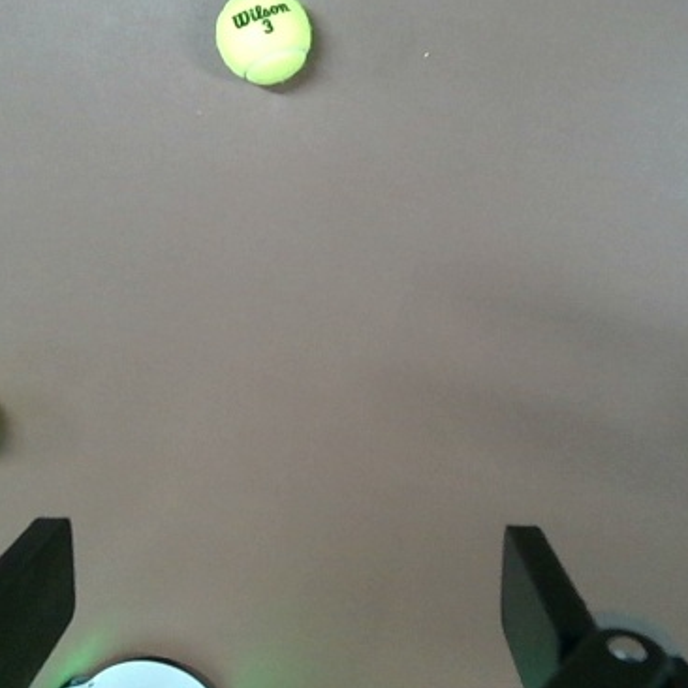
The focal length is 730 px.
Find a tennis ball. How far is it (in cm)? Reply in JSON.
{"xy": [264, 29], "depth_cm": 50.5}
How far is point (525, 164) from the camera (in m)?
0.58
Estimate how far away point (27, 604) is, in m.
0.13
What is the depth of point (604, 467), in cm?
63.0
